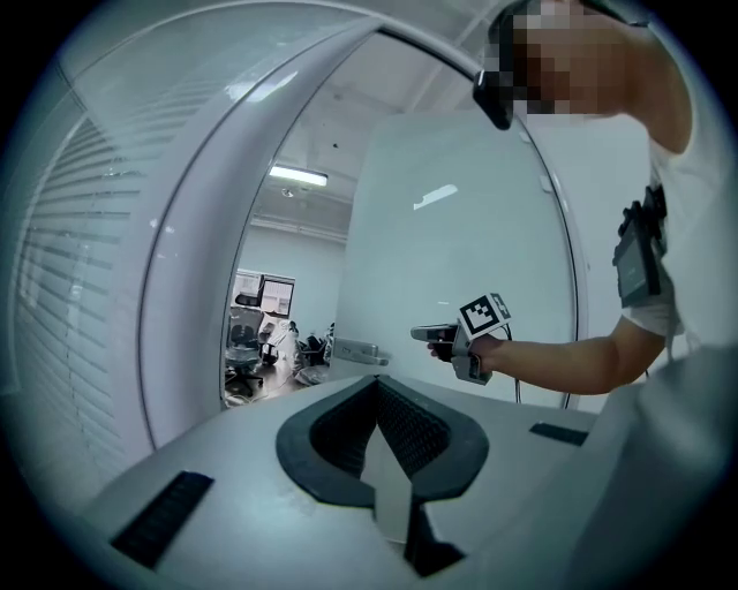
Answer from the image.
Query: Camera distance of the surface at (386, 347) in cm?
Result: 61.5 cm.
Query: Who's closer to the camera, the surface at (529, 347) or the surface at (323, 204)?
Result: The surface at (529, 347).
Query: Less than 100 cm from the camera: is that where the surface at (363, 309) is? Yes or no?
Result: Yes.
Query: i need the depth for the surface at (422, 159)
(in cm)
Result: 67.2 cm.
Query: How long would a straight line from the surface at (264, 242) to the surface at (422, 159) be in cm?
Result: 387.6 cm.
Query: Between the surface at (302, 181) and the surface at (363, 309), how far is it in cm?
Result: 237.6 cm.
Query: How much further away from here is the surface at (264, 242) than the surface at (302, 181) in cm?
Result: 137.3 cm.
